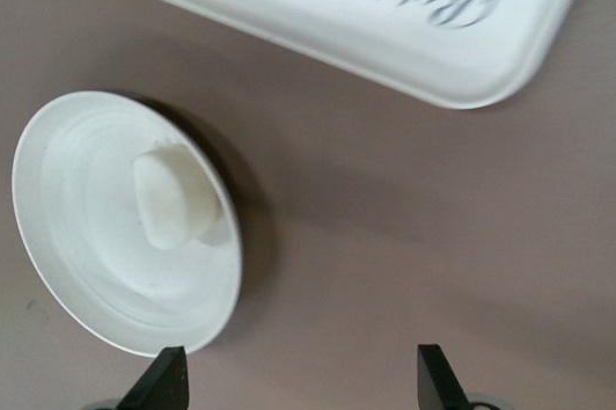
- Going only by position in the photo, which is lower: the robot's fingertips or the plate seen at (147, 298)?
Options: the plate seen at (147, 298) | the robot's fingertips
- the robot's fingertips
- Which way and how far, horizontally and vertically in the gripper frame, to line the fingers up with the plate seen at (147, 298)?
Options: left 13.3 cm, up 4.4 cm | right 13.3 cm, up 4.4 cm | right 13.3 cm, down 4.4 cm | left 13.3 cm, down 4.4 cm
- left 13.3 cm, down 4.4 cm
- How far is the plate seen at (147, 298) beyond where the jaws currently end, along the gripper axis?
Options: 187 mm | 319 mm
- 187 mm
